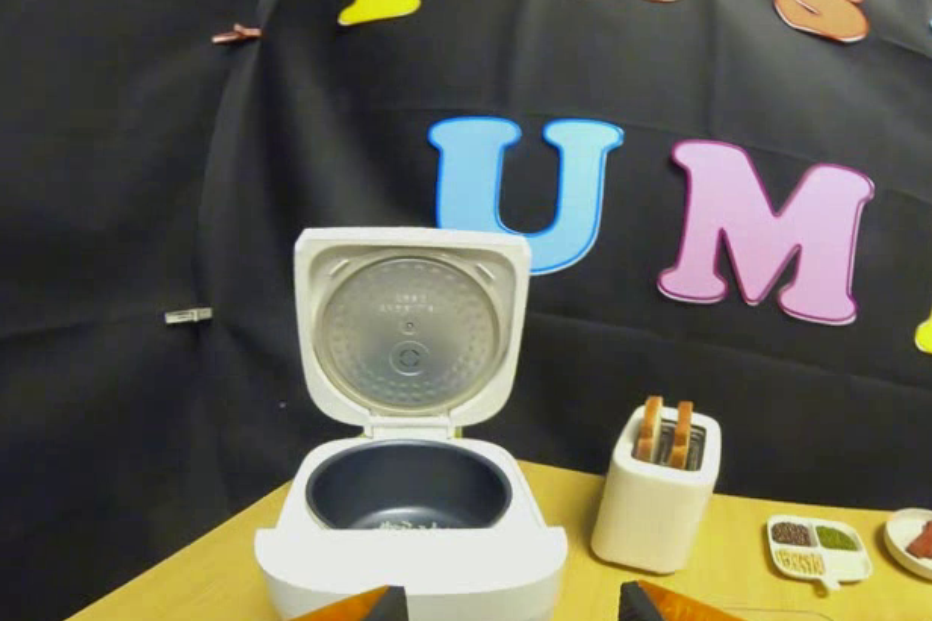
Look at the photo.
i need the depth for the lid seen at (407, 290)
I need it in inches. about 18.8 in
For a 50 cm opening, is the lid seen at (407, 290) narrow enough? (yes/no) yes
